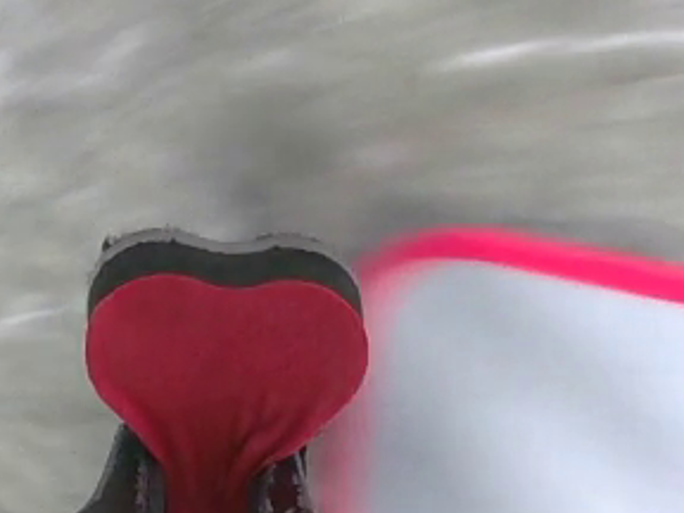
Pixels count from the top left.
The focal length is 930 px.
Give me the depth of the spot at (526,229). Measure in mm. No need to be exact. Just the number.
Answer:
220
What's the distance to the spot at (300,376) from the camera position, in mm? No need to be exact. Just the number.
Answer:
121
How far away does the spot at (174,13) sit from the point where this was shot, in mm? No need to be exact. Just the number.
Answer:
185
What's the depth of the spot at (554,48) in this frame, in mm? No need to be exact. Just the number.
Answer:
207
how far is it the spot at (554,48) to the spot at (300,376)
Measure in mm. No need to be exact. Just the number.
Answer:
116
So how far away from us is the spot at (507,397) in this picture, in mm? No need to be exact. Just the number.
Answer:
181
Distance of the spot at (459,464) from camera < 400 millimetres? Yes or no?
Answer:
Yes
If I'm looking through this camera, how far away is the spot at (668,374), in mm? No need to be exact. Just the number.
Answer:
167
